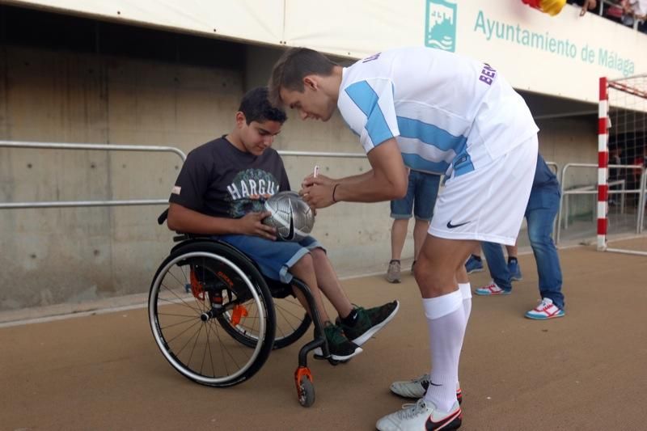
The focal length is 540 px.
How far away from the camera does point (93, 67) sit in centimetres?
488

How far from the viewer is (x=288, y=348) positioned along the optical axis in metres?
3.00

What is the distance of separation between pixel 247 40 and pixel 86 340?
8.52 ft

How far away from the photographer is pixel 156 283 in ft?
8.27

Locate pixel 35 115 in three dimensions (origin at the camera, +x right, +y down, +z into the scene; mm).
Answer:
(-2457, -857, 4602)

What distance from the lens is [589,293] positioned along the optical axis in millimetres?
4316

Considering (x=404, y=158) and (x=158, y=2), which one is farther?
(x=158, y=2)

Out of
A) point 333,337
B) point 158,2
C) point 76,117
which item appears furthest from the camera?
point 76,117

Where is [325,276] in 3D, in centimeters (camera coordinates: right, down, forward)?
(1, 29, 254)

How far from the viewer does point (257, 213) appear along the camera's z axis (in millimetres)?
2453

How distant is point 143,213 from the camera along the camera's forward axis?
5.09m

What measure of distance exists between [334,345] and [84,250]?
3309 millimetres

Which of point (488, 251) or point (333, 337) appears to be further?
point (488, 251)

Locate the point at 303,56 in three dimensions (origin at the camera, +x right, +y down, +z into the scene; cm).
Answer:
(-7, -60, 203)

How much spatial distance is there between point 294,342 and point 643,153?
10.9 metres

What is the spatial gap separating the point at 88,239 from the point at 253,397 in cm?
313

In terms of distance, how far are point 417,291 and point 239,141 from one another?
2.31m

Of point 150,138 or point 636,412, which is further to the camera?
point 150,138

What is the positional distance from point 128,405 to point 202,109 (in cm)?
368

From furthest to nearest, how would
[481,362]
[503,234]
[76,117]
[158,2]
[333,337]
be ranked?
[76,117] > [158,2] > [481,362] > [333,337] > [503,234]

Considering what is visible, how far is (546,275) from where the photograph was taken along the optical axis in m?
3.74

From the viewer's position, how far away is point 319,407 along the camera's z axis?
2299 millimetres

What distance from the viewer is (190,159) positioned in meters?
2.54
